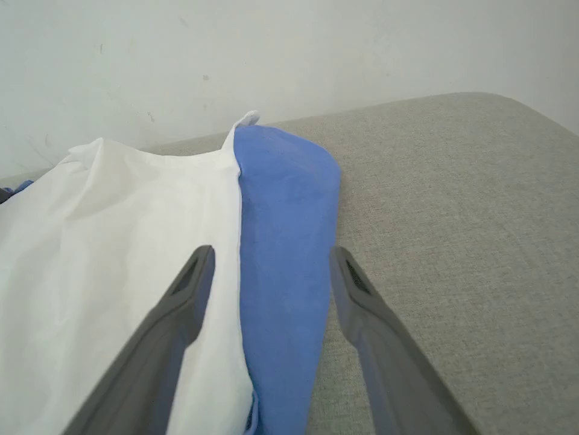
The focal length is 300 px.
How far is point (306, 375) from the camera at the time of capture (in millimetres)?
158

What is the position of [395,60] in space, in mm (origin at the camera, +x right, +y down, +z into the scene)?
(179, -268, 513)

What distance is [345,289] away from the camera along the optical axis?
3.64 inches

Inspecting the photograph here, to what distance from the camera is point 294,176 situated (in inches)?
9.69

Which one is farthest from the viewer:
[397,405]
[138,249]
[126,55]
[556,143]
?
[126,55]

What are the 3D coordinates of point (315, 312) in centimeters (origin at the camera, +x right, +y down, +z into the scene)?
(1.5, 5.8, 18.2)

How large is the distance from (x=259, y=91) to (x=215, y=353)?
1.564 ft

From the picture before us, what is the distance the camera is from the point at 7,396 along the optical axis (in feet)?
0.57

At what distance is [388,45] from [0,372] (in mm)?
614

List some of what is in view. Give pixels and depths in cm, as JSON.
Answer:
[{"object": "plain pale wall", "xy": [311, 49], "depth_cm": 49.0}]

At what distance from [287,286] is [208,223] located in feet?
0.29

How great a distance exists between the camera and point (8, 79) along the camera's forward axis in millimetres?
475

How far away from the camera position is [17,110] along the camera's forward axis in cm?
51.4

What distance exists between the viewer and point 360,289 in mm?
94

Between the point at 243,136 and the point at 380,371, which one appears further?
the point at 243,136

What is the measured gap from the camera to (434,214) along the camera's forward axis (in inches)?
9.37

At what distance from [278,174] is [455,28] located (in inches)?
17.81

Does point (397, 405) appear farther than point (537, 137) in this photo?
No
